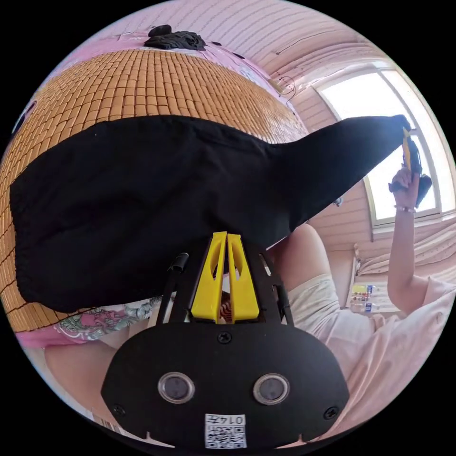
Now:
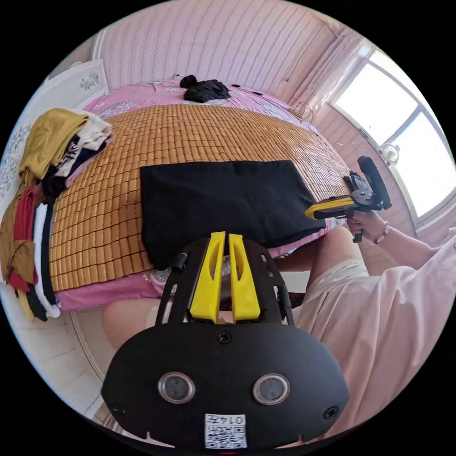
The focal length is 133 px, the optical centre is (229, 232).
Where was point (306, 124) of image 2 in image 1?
[284, 99]
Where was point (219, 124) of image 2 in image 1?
[174, 70]
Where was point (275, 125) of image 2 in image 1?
[250, 89]
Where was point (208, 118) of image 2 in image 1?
[163, 63]
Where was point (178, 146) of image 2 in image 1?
[98, 98]
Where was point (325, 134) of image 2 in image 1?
[302, 115]
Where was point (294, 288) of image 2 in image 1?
hidden
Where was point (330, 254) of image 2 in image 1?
[297, 263]
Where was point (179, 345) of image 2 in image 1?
on the gripper
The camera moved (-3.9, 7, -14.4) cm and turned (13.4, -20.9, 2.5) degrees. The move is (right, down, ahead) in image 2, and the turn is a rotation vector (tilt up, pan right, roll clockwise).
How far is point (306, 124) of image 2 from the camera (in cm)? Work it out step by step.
In image 1: (284, 99)
Lens distortion: too large to triangulate
Depth by eye ≈ 95.0 cm
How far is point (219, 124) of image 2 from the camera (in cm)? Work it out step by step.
In image 1: (174, 70)
Lens distortion: too large to triangulate
Depth by eye ≈ 48.6 cm
